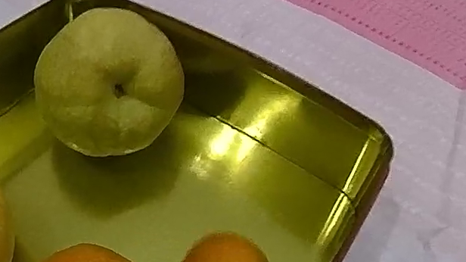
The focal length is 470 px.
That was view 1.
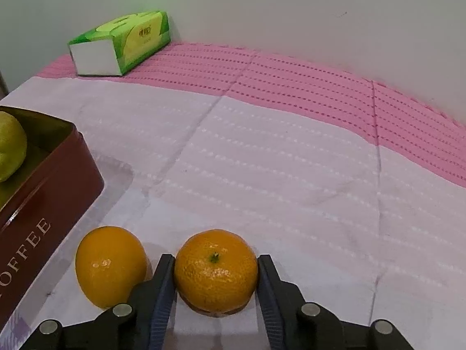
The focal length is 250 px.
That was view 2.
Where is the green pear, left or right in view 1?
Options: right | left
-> left
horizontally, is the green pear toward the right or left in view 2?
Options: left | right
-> left
